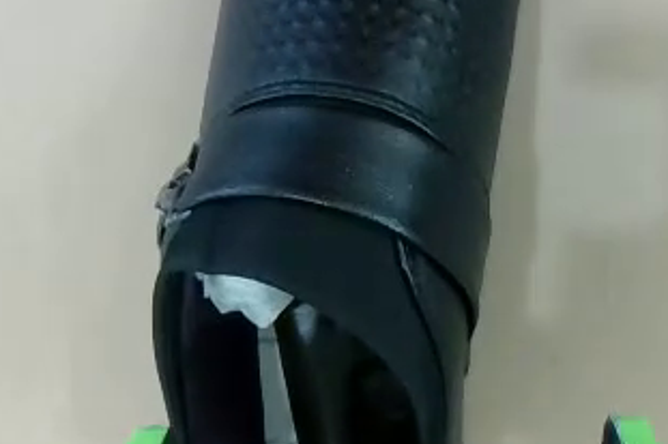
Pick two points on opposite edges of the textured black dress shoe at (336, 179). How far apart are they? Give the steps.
Physical size ≈ 6.8 cm
Edges: (188, 161), (487, 198)
Size in pixels = √((487 - 188)² + (198 - 161)²) = 301 px
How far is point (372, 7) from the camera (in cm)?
16.8
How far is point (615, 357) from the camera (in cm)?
22.7
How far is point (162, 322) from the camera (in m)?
0.175
